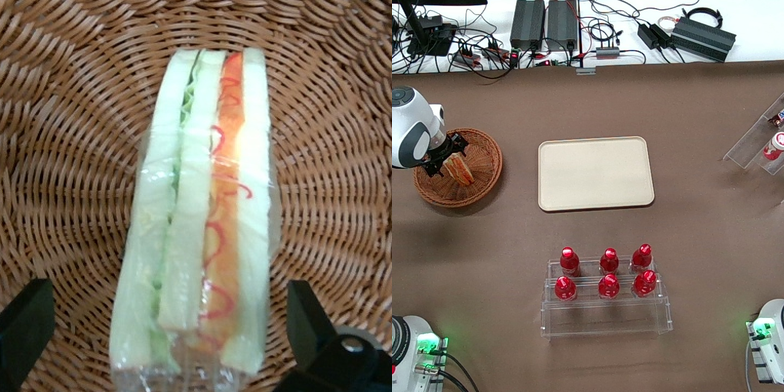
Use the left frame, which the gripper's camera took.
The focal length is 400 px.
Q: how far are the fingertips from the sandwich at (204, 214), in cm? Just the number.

4.2

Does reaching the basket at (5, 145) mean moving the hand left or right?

left

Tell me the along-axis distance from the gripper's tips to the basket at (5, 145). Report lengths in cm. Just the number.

6.5

